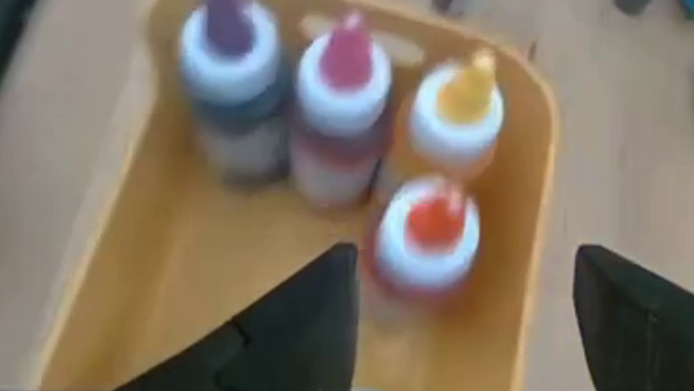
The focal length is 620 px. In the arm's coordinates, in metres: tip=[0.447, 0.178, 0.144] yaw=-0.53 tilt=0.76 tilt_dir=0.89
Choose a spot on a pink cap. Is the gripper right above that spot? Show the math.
Pink cap: pixel (347, 67)
Where the gripper would land: (381, 366)
Error right in the picture ~ -0.022 m
Error up in the picture ~ 0.064 m
Picture right, in the arm's axes = (cos(yaw), sin(yaw)) = (cos(-0.53), sin(-0.53)) = (0.863, -0.506)
Picture up, in the arm's axes = (-sin(yaw), cos(yaw)) = (0.506, 0.863)
Move = error right * picture right + error up * picture up = -0.022 * (0.863, -0.506) + 0.064 * (0.506, 0.863) = (0.013, 0.066) m
Target = tip + move = (0.447, 0.178) + (0.013, 0.066) = (0.460, 0.244) m
Length of the move = sqrt(0.013**2 + 0.066**2) = 0.067 m
Lined up (within 0.02 m)? 0.067 >= 0.02, so no
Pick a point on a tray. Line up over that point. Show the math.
Tray: pixel (200, 244)
Where the gripper would land: (381, 366)
Error right in the picture ~ -0.073 m
Error up in the picture ~ 0.044 m
Picture right, in the arm's axes = (cos(yaw), sin(yaw)) = (cos(-0.53), sin(-0.53)) = (0.863, -0.506)
Picture up, in the arm's axes = (-sin(yaw), cos(yaw)) = (0.506, 0.863)
Move = error right * picture right + error up * picture up = -0.073 * (0.863, -0.506) + 0.044 * (0.506, 0.863) = (-0.041, 0.075) m
Target = tip + move = (0.447, 0.178) + (-0.041, 0.075) = (0.406, 0.253) m
Length of the move = sqrt((-0.041)**2 + 0.075**2) = 0.085 m
Lined up before moving (within 0.02 m)? 0.085 >= 0.02, so no
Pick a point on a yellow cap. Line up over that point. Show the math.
Yellow cap: pixel (464, 97)
Where the gripper would land: (381, 366)
Error right in the picture ~ 0.010 m
Error up in the picture ~ 0.059 m
Picture right, in the arm's axes = (cos(yaw), sin(yaw)) = (cos(-0.53), sin(-0.53)) = (0.863, -0.506)
Picture up, in the arm's axes = (-sin(yaw), cos(yaw)) = (0.506, 0.863)
Move = error right * picture right + error up * picture up = 0.010 * (0.863, -0.506) + 0.059 * (0.506, 0.863) = (0.038, 0.046) m
Target = tip + move = (0.447, 0.178) + (0.038, 0.046) = (0.485, 0.224) m
Length of the move = sqrt(0.038**2 + 0.046**2) = 0.060 m
Lined up before moving (within 0.02 m)? 0.060 >= 0.02, so no
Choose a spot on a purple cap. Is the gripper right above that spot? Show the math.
Purple cap: pixel (229, 27)
Where the gripper would land: (381, 366)
Error right in the picture ~ -0.052 m
Error up in the picture ~ 0.071 m
Picture right, in the arm's axes = (cos(yaw), sin(yaw)) = (cos(-0.53), sin(-0.53)) = (0.863, -0.506)
Picture up, in the arm's axes = (-sin(yaw), cos(yaw)) = (0.506, 0.863)
Move = error right * picture right + error up * picture up = -0.052 * (0.863, -0.506) + 0.071 * (0.506, 0.863) = (-0.009, 0.088) m
Target = tip + move = (0.447, 0.178) + (-0.009, 0.088) = (0.438, 0.266) m
Length of the move = sqrt((-0.009)**2 + 0.088**2) = 0.088 m
Lined up (within 0.02 m)? 0.088 >= 0.02, so no
